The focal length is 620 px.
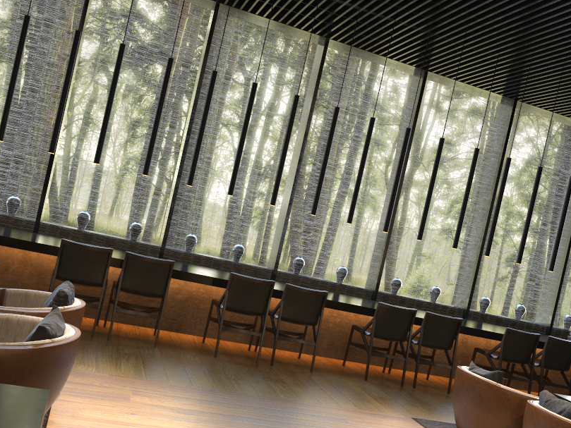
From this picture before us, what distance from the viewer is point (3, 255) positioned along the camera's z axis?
6.21 metres

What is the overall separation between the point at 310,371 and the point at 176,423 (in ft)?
8.38

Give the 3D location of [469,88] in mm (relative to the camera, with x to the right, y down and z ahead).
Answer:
(2627, -1795, 9010)

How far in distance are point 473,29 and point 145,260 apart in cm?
428

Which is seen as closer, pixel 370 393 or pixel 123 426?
pixel 123 426

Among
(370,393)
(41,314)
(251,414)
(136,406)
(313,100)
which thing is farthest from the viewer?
(313,100)

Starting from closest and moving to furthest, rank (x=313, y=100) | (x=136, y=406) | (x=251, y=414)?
(x=136, y=406), (x=251, y=414), (x=313, y=100)

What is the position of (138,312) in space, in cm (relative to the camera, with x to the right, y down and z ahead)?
(-138, 93, 585)

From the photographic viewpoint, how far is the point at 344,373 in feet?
21.5

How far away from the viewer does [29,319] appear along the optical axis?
10.9ft

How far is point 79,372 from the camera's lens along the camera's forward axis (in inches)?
177

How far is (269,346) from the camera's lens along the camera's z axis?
701 centimetres

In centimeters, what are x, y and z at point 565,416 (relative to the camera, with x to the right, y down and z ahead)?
(170, 123, 376)

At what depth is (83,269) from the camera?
571cm

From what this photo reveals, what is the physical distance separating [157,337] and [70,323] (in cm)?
214

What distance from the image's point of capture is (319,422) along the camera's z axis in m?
4.58

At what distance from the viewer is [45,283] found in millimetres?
6326

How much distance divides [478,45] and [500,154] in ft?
7.65

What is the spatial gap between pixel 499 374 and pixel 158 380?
2.55 meters

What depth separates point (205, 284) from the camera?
6.44m

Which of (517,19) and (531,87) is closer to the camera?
(517,19)

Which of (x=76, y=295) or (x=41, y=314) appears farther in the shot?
(x=76, y=295)

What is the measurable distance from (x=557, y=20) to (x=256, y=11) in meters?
3.58
